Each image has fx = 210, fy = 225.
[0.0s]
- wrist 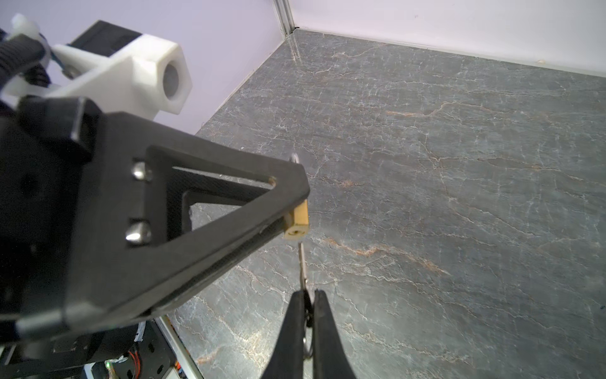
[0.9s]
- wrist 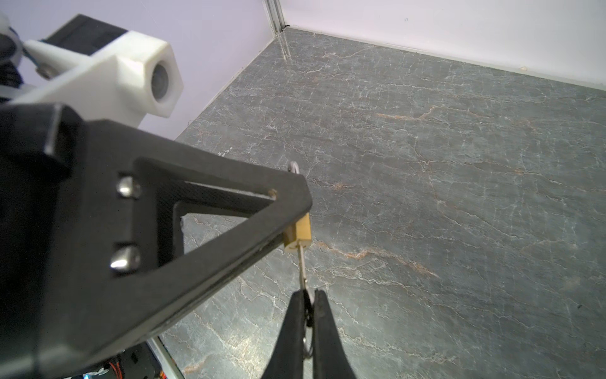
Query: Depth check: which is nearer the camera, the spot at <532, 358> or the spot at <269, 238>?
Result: the spot at <269, 238>
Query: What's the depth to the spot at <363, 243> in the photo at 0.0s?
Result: 323 millimetres
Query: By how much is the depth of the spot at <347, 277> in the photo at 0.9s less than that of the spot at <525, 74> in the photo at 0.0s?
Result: 81 millimetres
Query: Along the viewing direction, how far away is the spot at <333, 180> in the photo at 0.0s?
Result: 386 millimetres
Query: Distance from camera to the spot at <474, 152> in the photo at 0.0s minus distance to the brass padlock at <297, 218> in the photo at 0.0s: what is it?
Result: 249 millimetres
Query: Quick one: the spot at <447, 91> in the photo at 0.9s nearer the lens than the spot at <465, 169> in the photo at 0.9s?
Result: no
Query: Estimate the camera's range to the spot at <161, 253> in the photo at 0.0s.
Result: 67 millimetres
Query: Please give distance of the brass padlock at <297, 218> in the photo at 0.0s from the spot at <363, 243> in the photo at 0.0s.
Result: 255 millimetres
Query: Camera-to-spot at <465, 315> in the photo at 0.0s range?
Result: 255 millimetres
